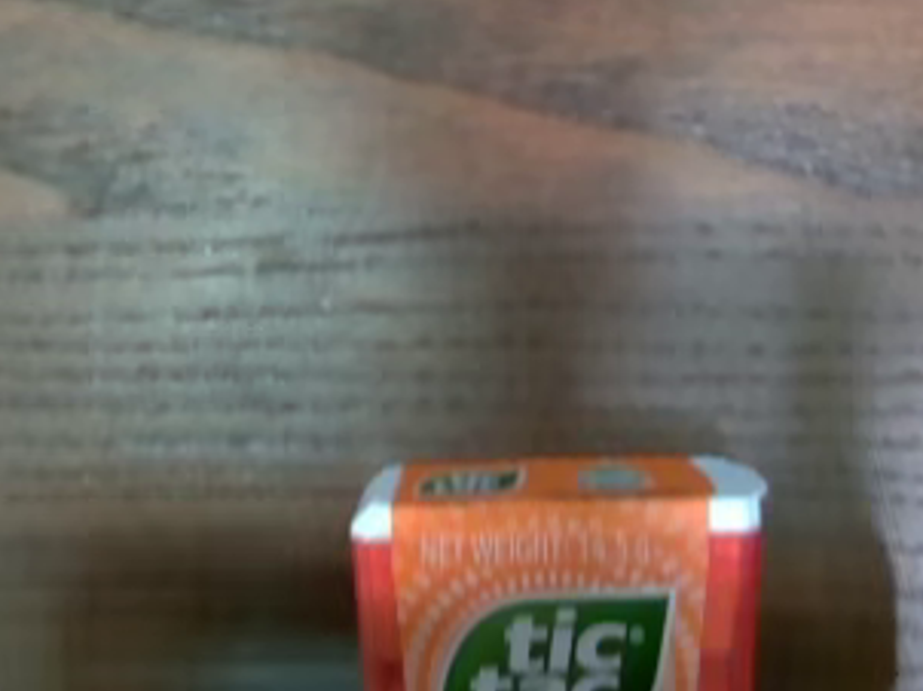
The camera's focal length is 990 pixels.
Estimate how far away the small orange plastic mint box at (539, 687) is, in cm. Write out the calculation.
Real size ≈ 3.6 cm
Edge pixels: (368, 687), (750, 687)
Apparent size = 750 - 368 = 382 px
Depth = focal length * real size / apparent size = 990 * 3.6 / 382 = 9.3 cm
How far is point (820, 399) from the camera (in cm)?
10.4
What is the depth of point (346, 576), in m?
0.108
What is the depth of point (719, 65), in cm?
9.8
